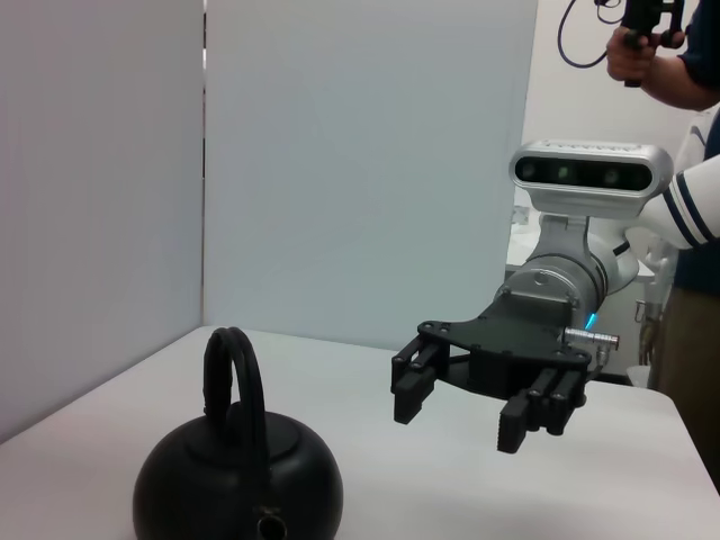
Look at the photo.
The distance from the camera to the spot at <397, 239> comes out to 86.2 centimeters.
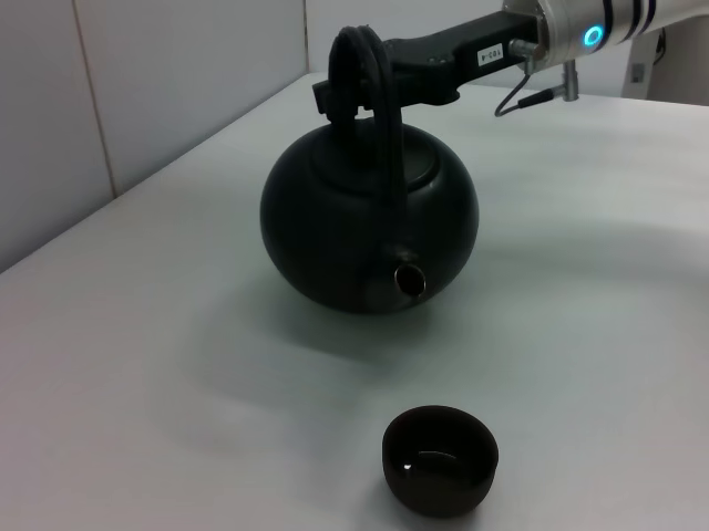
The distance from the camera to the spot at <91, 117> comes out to 55.6 centimeters.
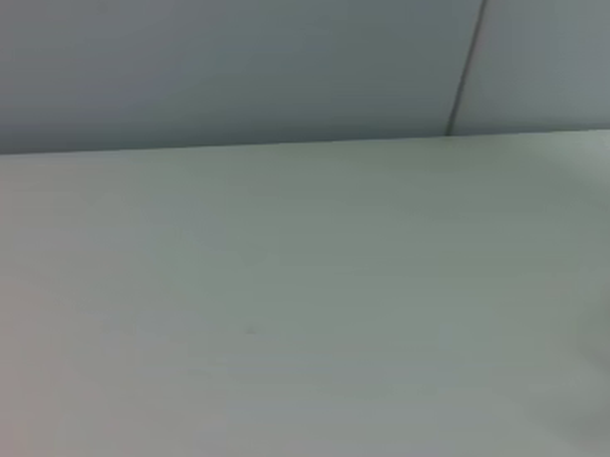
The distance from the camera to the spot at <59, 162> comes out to 43.5 centimeters.
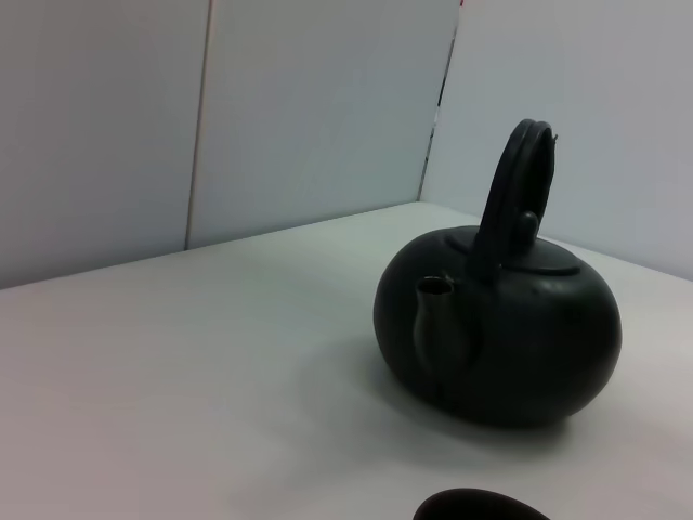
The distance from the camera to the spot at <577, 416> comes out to 38.4 centimeters.
